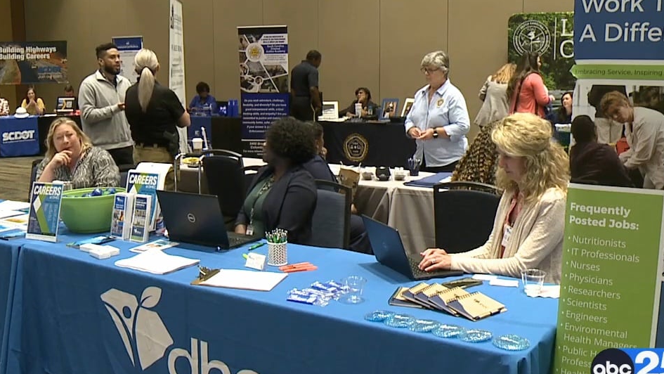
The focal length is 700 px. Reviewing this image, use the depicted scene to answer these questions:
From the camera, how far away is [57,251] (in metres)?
2.77

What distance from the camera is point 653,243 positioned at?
5.42 ft

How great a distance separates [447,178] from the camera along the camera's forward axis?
4607mm

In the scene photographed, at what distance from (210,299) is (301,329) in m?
0.37

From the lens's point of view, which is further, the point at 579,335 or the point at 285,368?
the point at 285,368

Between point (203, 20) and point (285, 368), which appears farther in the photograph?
point (203, 20)

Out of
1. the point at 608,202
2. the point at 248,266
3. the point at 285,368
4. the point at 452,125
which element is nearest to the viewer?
the point at 608,202

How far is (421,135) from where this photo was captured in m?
4.91

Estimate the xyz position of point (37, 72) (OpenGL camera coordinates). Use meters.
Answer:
(-5.34, 2.07, -12.43)

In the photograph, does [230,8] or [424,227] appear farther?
[230,8]

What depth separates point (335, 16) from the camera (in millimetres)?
10702

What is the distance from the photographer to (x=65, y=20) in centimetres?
1383

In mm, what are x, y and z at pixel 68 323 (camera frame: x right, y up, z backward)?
(-1042, -538, -2710)

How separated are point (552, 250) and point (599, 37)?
3.29ft

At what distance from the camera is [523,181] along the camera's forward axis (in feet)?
8.21

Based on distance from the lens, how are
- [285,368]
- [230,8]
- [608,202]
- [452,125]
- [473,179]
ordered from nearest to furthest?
[608,202] < [285,368] < [473,179] < [452,125] < [230,8]

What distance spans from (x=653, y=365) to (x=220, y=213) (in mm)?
1602

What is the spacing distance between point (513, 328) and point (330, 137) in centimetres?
676

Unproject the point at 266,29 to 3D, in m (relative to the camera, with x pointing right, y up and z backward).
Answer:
(-0.75, 1.81, -8.03)

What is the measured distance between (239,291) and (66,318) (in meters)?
0.90

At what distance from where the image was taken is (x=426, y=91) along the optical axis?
501cm

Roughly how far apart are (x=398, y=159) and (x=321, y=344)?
601 centimetres

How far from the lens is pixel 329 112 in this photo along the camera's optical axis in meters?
8.88
